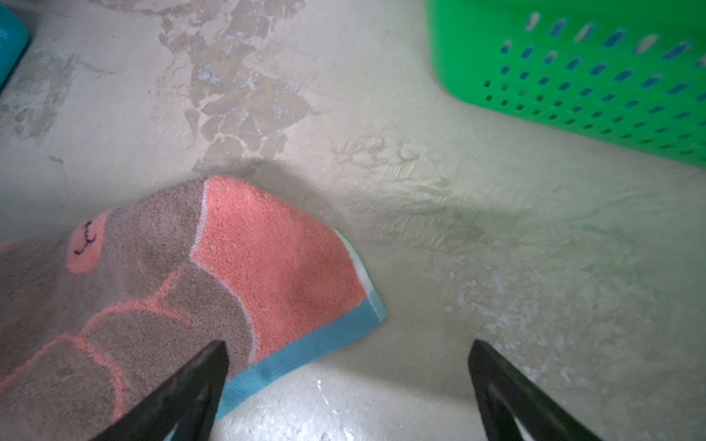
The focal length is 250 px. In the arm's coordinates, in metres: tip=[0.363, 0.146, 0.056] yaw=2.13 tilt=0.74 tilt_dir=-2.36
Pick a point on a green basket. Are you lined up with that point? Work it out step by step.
Green basket: pixel (572, 57)
Going straight down, the gripper lands at: (360, 338)
Offset right in the image ~ 0.082 m
Offset up in the image ~ 0.094 m
Image right, in the arm's axes = (cos(yaw), sin(yaw)) = (cos(2.13), sin(2.13)) = (-0.531, 0.848)
Image up, in the arm's axes = (-sin(yaw), cos(yaw)) = (-0.848, -0.531)
Move = offset right * image right + offset up * image up = 0.082 * (-0.531, 0.848) + 0.094 * (-0.848, -0.531) = (-0.123, 0.020) m
Target = tip + move = (0.363, 0.146) + (-0.123, 0.020) = (0.240, 0.166) m
Distance to move = sqrt((-0.123)**2 + 0.020**2) = 0.125 m
Lined up (within 0.02 m)? 0.125 >= 0.02, so no
